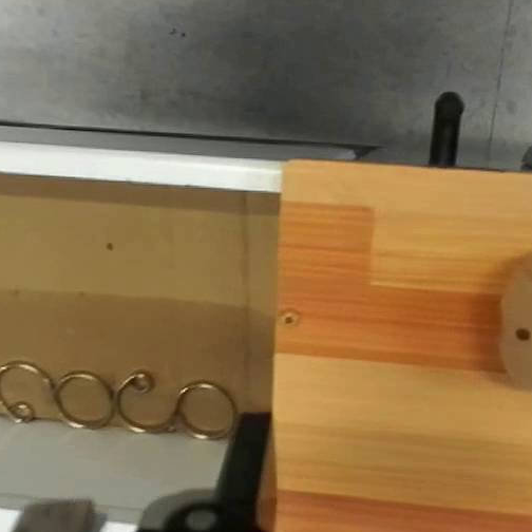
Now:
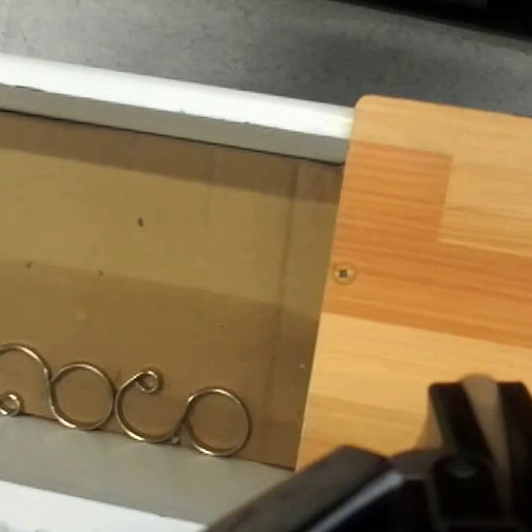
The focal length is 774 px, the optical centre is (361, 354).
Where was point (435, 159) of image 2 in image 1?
[358, 212]
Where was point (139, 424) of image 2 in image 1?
[138, 418]
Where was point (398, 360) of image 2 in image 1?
[344, 387]
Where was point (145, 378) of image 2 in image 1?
[137, 380]
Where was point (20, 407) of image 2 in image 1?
[31, 414]
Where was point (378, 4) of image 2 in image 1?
out of view
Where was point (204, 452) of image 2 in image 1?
[198, 436]
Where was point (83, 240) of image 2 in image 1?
[60, 265]
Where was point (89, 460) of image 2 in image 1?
[100, 464]
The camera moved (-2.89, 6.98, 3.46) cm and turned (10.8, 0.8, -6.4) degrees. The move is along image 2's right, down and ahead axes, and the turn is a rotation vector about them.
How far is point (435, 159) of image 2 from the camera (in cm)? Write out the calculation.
Match in image 1: (358, 212)
Lens distortion: small
With the camera's turn undone = (358, 212) rotated by (-10.8, -0.8, 6.4) degrees = (355, 359)
Disparity in y = 359 - 159 = 200 px
Pixels from centre = 359 - 354 = 5 px
Depth = (focal length * move down - pixels from centre * move ahead) / disparity = (774 * 6.98 - 5 * 3.46) / 200 = (5402.52 - 17.3) / 200 = 5385.22 / 200 = 26.9 cm
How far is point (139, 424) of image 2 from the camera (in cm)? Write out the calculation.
Match in image 1: (138, 418)
Lens distortion: small
With the camera's turn undone = (138, 418) rotated by (-10.8, -0.8, 6.4) degrees = (105, 542)
Disparity in y = 542 - 424 = 118 px
Pixels from centre = 542 - 354 = 188 px
Depth = (focal length * move down - pixels from centre * move ahead) / disparity = (774 * 6.98 - 188 * 3.46) / 118 = (5402.52 - 650.48) / 118 = 4752.04 / 118 = 40.3 cm
